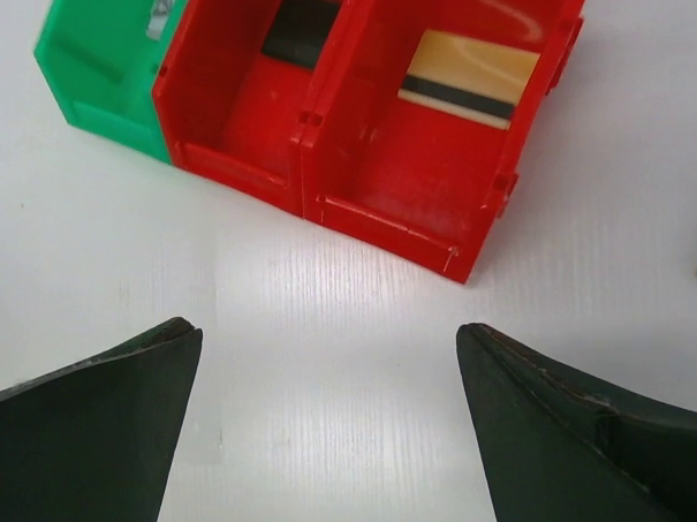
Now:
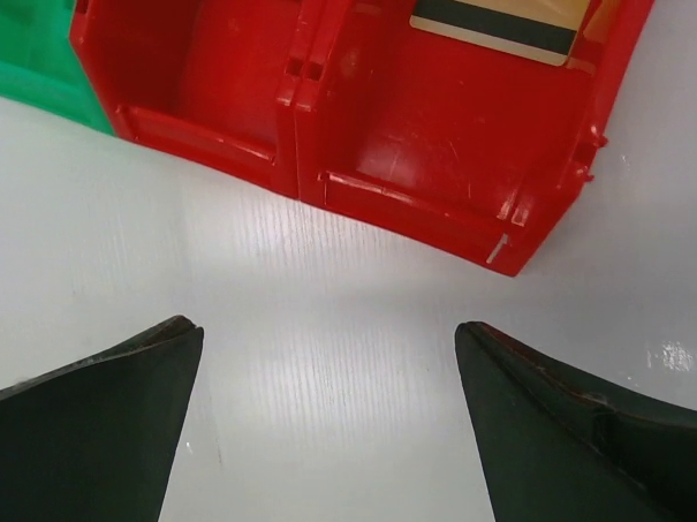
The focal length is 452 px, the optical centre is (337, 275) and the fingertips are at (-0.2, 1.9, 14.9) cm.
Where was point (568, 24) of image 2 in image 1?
[509, 100]
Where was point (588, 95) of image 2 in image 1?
[503, 143]
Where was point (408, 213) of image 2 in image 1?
[382, 230]
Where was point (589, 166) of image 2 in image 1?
[504, 193]
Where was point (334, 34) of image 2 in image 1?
[333, 94]
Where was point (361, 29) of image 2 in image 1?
[357, 95]
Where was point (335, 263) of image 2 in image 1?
[329, 272]
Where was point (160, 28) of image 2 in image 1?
[215, 89]
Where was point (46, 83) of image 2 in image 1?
[126, 124]
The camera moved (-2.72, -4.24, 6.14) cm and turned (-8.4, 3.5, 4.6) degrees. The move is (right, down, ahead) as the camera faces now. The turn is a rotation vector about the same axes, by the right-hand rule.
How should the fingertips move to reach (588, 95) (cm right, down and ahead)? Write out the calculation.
In image 1: (503, 143)
Lens distortion: small
With the camera's turn undone = (503, 143) rotated by (8.4, -3.5, -4.6) degrees = (467, 58)
Parallax in x = 467 - 588 = -121 px
Pixels from centre = 467 - 337 = 130 px
Depth = (focal length * move right - pixels from centre * move ahead) / parallax = (452 * (-2.72) - 130 * 6.14) / (-121) = (-1229.44 - 798.2) / (-121) = -2027.64 / (-121) = 16.8 cm
Right of the camera = (x - centre x) * depth / focal length = (588 - 337) * 16.8 / 452 = 9.3 cm
Down from the camera = (y - centre y) * depth / focal length = (95 - 275) * 16.8 / 452 = -6.7 cm
From the fingertips = (right, down, depth) - fingertips = (9.3, -6.7, 16.8) - (-0.2, 1.9, 14.9) = (9.5, -8.6, 1.9) cm
Is that point where the fingertips would close? no
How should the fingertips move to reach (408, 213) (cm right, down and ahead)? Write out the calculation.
In image 1: (382, 230)
Lens distortion: small
With the camera's turn undone = (382, 230) rotated by (8.4, -3.5, -4.6) degrees = (349, 159)
Parallax in x = 349 - 408 = -59 px
Pixels from centre = 349 - 337 = 12 px
Depth = (focal length * move right - pixels from centre * move ahead) / parallax = (452 * (-2.72) - 12 * 6.14) / (-59) = (-1229.44 - 73.68) / (-59) = -1303.12 / (-59) = 22.1 cm
Right of the camera = (x - centre x) * depth / focal length = (408 - 337) * 22.1 / 452 = 3.5 cm
Down from the camera = (y - centre y) * depth / focal length = (213 - 275) * 22.1 / 452 = -3.0 cm
From the fingertips = (right, down, depth) - fingertips = (3.5, -3.0, 22.1) - (-0.2, 1.9, 14.9) = (3.7, -4.9, 7.2) cm
Is that point where the fingertips would close? no
